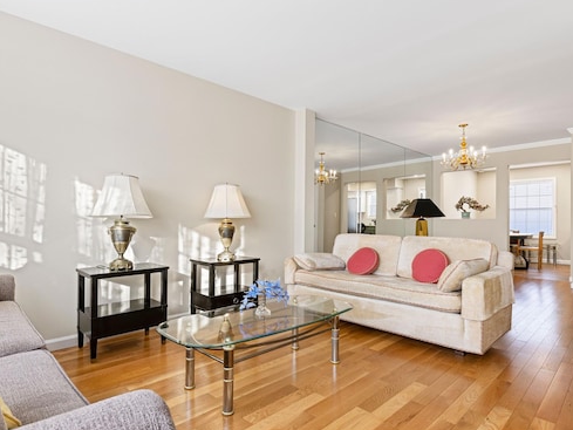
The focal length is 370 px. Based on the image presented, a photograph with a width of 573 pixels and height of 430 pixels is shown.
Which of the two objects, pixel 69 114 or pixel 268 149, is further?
pixel 268 149

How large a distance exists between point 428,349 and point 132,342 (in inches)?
93.2

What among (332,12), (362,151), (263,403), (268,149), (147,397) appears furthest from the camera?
(362,151)

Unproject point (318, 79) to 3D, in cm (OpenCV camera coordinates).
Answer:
(32, -136, 373)

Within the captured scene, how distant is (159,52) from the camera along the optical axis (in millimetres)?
3176

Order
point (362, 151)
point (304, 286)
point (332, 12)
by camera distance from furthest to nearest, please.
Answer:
point (362, 151)
point (304, 286)
point (332, 12)

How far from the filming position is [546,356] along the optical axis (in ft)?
9.16

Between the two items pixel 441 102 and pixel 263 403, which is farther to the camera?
pixel 441 102

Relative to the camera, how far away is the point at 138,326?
2.86 meters

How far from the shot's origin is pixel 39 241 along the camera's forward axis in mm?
2743

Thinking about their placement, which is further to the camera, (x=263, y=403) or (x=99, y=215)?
(x=99, y=215)

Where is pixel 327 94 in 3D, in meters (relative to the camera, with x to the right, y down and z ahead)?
(0.45, -1.34, 4.15)

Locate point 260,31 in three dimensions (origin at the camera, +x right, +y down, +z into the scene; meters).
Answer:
(-0.20, -1.40, 2.82)

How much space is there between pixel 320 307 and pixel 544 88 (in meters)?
3.43

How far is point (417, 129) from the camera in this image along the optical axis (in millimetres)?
5624

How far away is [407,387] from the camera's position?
2265 millimetres

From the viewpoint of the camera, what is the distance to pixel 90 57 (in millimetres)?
3003

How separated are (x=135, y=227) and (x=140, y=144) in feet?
2.42

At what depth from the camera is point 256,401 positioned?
206 centimetres

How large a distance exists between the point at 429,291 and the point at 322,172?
2516 millimetres

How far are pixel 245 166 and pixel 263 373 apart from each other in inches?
93.2

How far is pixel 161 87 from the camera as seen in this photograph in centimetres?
343

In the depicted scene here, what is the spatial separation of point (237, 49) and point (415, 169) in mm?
4987
